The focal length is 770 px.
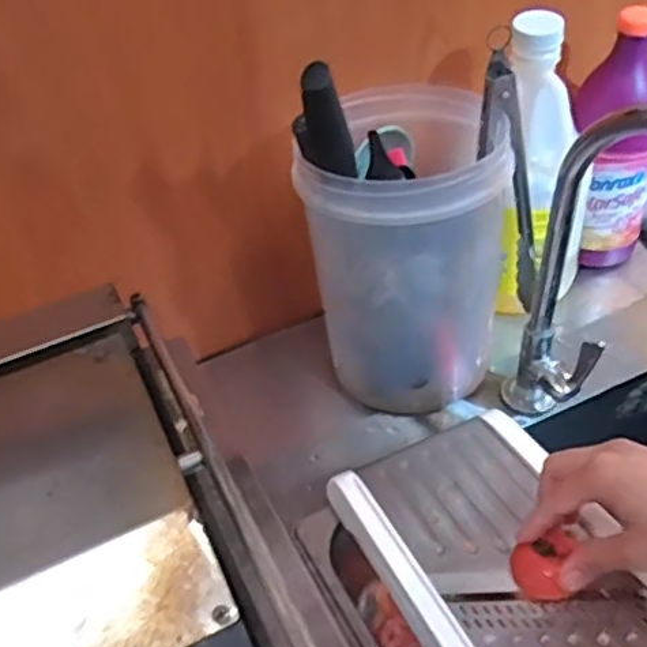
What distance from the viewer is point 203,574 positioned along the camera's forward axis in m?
0.368

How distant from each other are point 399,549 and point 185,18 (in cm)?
40.8

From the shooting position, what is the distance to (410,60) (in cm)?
65.0

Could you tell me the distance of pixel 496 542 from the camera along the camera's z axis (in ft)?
1.598

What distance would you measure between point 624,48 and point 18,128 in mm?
502

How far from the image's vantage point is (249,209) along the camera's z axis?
673 mm

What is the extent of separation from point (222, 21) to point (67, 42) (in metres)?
0.115

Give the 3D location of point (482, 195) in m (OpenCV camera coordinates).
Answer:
(0.113, -0.091, 0.542)

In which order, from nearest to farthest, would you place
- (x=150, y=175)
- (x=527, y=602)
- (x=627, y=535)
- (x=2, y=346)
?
(x=627, y=535) → (x=527, y=602) → (x=2, y=346) → (x=150, y=175)

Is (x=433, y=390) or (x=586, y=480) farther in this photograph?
(x=433, y=390)

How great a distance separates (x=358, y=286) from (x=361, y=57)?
19.7 centimetres

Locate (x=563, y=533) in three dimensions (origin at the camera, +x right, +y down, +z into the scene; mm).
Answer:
(152, 133, 484)

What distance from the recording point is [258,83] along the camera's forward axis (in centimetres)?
61.5

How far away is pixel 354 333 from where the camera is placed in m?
0.629

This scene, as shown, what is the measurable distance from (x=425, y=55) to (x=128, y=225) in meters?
0.289

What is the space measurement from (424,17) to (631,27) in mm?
179

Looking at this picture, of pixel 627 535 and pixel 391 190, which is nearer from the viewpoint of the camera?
pixel 627 535

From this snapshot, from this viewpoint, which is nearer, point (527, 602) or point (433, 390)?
point (527, 602)

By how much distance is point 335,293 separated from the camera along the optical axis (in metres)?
0.607

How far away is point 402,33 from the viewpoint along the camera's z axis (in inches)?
24.86

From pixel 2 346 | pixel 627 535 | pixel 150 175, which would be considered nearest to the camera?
pixel 627 535

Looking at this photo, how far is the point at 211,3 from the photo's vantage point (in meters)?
0.568

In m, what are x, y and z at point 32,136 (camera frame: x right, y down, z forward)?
(-0.213, -0.136, 0.561)
